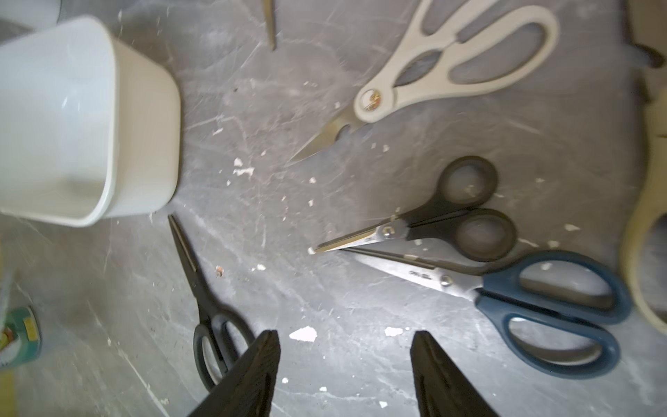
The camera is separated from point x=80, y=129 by thirty-one centimetres.
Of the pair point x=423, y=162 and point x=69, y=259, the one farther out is point x=69, y=259.
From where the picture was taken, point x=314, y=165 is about twenty centimetres away.
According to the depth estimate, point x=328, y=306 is twenty centimetres from the camera.
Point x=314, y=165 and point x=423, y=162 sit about nine centimetres from each other.
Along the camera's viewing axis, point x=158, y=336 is twenty-seven centimetres out.
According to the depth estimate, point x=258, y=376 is eight centimetres from the camera.
